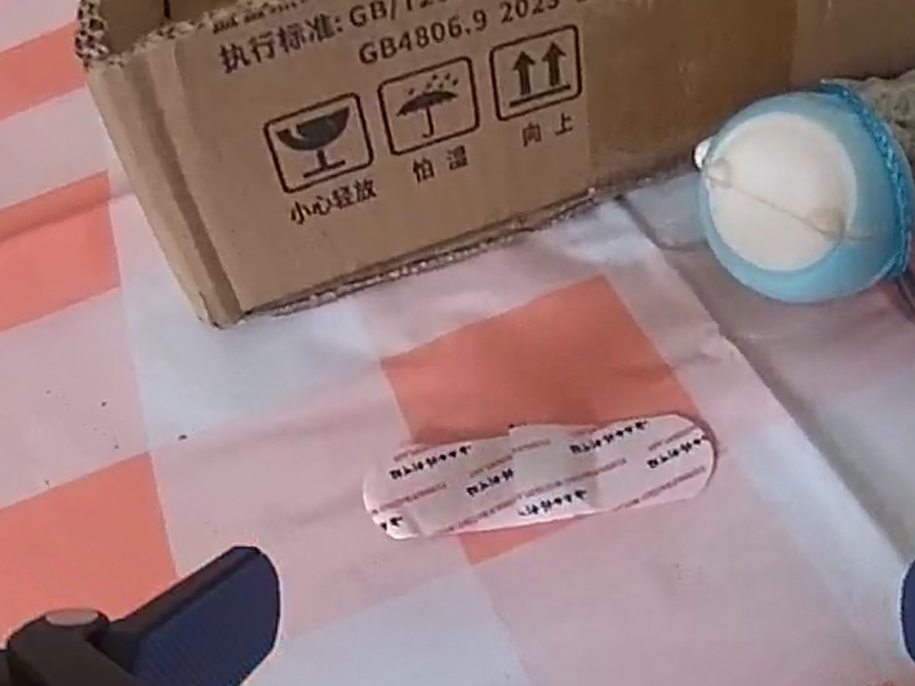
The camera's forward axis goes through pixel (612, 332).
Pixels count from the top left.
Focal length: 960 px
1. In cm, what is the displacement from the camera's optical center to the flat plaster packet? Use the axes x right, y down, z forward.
(-0.8, 2.8, 18.5)
